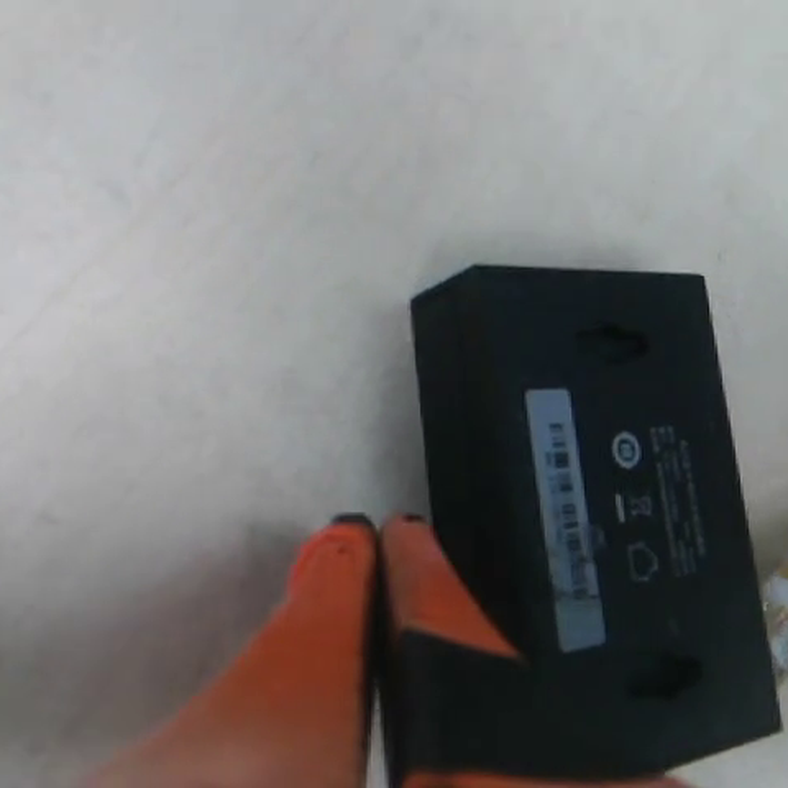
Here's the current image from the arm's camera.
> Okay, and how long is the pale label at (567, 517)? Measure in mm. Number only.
37
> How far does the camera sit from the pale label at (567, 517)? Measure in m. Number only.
0.119
